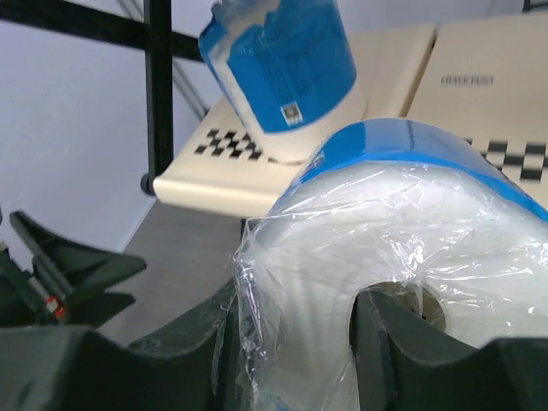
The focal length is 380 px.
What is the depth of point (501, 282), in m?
0.120
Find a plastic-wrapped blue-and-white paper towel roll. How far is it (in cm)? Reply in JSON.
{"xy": [277, 56], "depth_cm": 26.0}
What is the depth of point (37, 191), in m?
0.631
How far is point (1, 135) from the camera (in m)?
0.579
